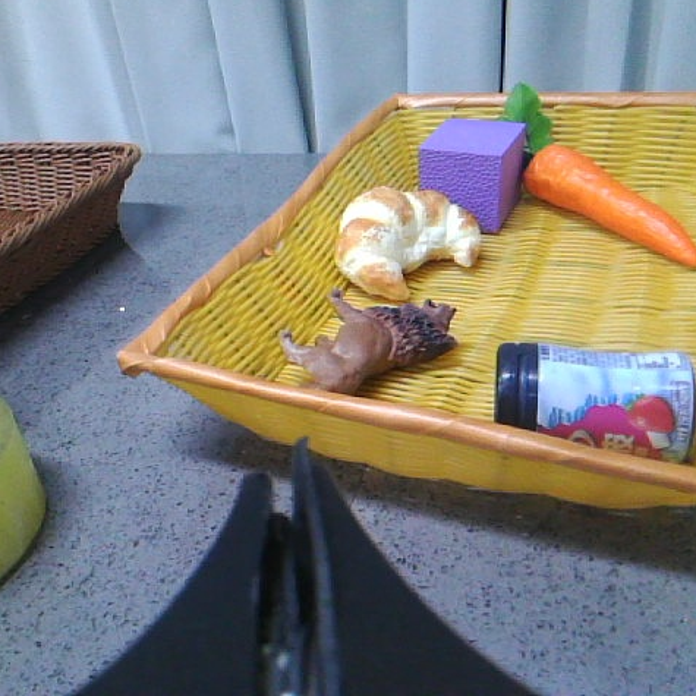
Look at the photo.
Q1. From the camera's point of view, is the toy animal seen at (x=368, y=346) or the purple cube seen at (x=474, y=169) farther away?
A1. the purple cube

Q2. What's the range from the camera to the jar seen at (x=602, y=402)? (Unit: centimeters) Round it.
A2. 30 centimeters

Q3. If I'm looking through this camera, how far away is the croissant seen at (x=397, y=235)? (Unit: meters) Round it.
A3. 0.47 meters

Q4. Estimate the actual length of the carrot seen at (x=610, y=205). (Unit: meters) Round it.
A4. 0.13 meters

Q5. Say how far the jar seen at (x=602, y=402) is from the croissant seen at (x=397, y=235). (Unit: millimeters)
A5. 196 millimeters

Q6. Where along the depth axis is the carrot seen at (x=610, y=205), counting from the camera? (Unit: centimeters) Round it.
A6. 48 centimeters

